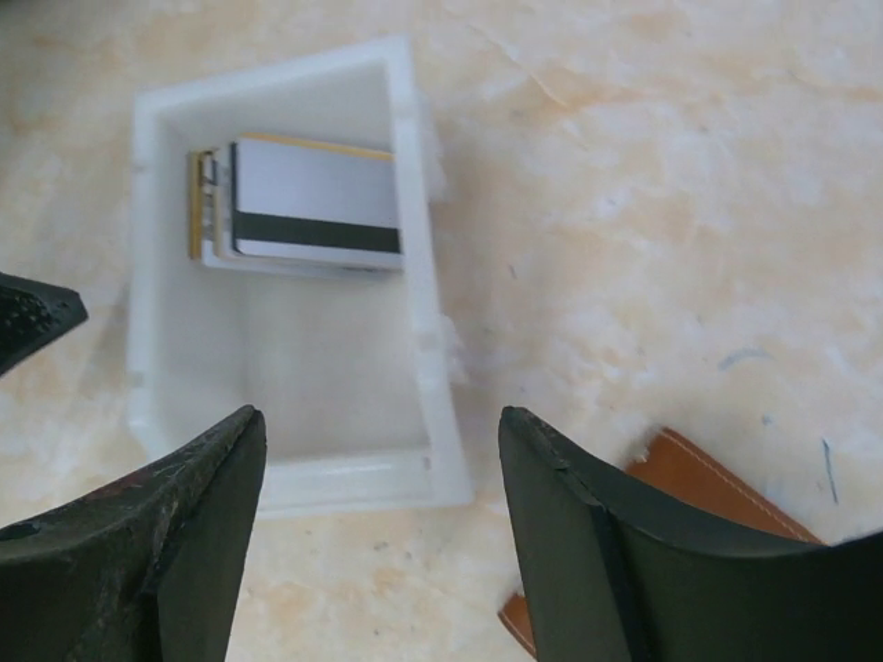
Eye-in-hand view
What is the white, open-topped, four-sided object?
It is a white plastic bin or tray.
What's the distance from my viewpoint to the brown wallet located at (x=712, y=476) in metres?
0.229 m
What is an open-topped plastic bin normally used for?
It is normally used for holding and organising small items.
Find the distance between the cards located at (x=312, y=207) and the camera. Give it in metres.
0.263 m
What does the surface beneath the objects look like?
Cream and tan, marble-patterned
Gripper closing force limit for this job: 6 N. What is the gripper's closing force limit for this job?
6 N
